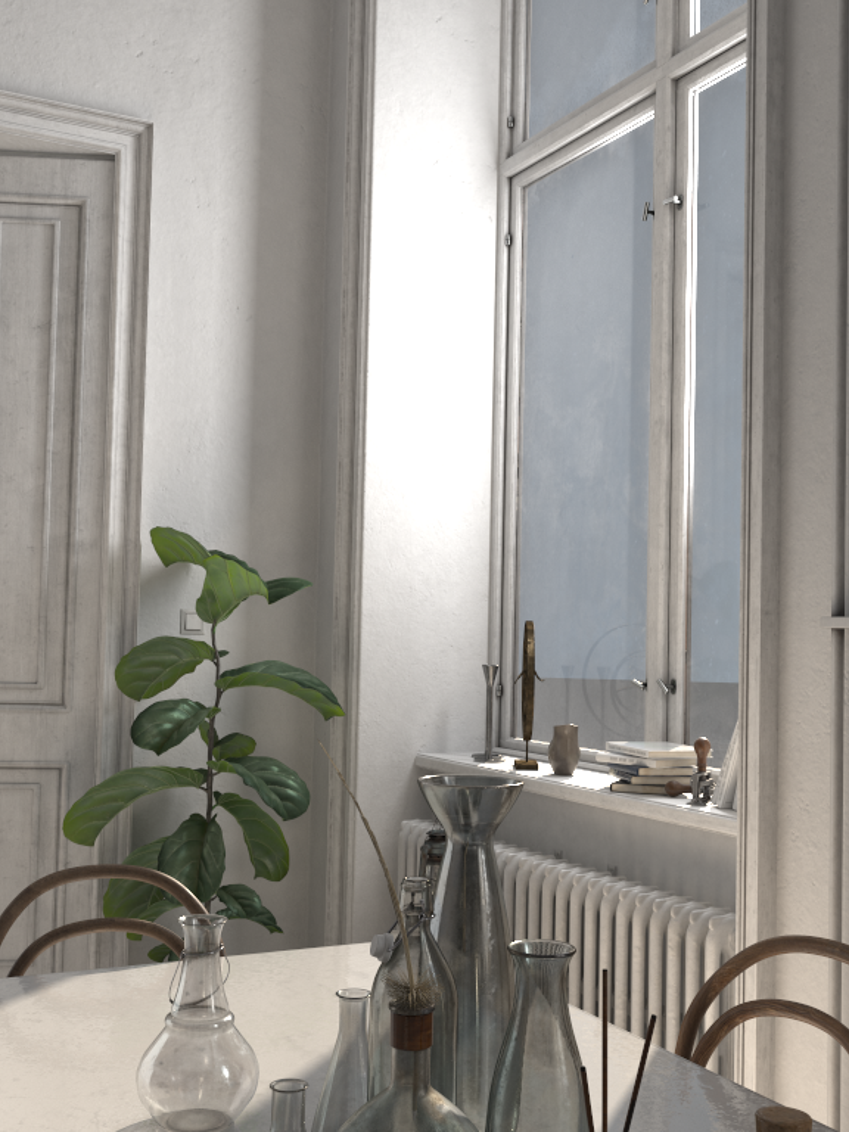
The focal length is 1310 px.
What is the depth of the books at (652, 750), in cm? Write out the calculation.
Edge pixels: (606, 750), (710, 747)
True size ≈ 26.1 cm
Size in the image = √((710 - 606)² + (750 - 747)²) = 104 px
Distance = focal length × true size / size in the image = 1310 × 26.1 / 104 = 328.8 cm
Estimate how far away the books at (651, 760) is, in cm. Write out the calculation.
Edge pixels: (595, 758), (695, 763)
True size ≈ 25.1 cm
Size in the image = √((695 - 595)² + (763 - 758)²) = 100 px
Distance = focal length × true size / size in the image = 1310 × 25.1 / 100 = 328.8 cm
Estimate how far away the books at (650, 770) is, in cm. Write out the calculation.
Edge pixels: (609, 769), (695, 771)
True size ≈ 21.5 cm
Size in the image = √((695 - 609)² + (771 - 769)²) = 86 px
Distance = focal length × true size / size in the image = 1310 × 21.5 / 86 = 327.5 cm
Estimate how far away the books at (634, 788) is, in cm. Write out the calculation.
Edge pixels: (610, 786), (665, 789)
True size ≈ 13.9 cm
Size in the image = √((665 - 610)² + (789 - 786)²) = 55 px
Distance = focal length × true size / size in the image = 1310 × 13.9 / 55 = 331.1 cm
